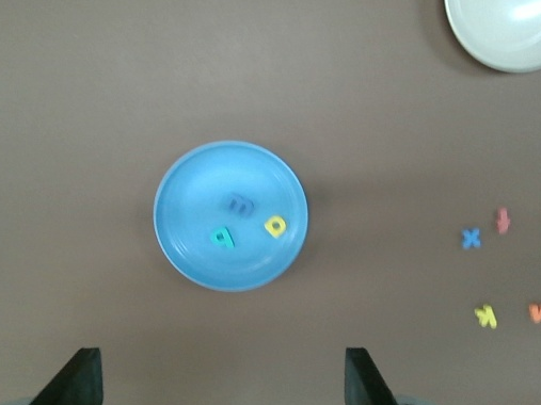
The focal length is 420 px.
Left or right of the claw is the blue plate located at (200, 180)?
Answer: Left.
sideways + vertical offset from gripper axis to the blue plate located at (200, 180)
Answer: 5.6 cm to the left, then 5.5 cm up.
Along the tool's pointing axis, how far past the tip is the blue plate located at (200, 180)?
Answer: 38.0 cm.
